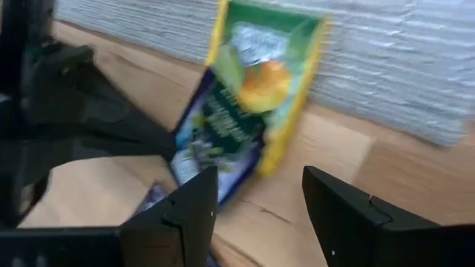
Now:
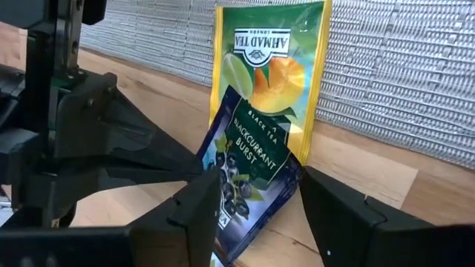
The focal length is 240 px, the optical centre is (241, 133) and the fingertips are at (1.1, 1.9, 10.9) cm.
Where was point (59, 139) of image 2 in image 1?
[31, 105]
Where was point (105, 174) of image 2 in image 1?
[79, 144]
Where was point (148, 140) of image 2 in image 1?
[123, 113]
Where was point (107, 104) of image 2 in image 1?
[83, 76]
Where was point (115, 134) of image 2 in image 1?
[90, 105]
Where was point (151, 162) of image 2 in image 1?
[127, 136]
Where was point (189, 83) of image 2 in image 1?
[174, 59]
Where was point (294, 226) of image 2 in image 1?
[263, 195]
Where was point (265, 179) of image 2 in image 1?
[237, 153]
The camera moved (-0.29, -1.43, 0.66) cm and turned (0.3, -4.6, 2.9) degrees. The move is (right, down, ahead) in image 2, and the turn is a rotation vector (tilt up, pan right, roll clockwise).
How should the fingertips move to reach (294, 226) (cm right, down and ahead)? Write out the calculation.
In image 1: (263, 195)
Lens distortion: small
Corrected for the turn = (263, 195) rotated by (-0.3, 4.6, -2.9) degrees = (286, 195)
Shift in y = 195 - 226 = -31 px
Pixels from centre = 195 - 133 = 62 px
Depth = (focal length * move down - pixels from centre * move ahead) / shift = (240 * (-1.43) - 62 * 0.66) / (-31) = (-343.2 - 40.92) / (-31) = -384.12 / (-31) = 12.4 cm
Right of the camera = (x - centre x) * depth / focal length = (294 - 241) * 12.4 / 240 = 2.7 cm
Down from the camera = (y - centre y) * depth / focal length = (226 - 133) * 12.4 / 240 = 4.8 cm
From the fingertips = (right, down, depth) - fingertips = (2.7, 4.8, 12.4) - (1.1, 1.9, 10.9) = (1.6, 2.9, 1.5) cm
Between the fingers? no
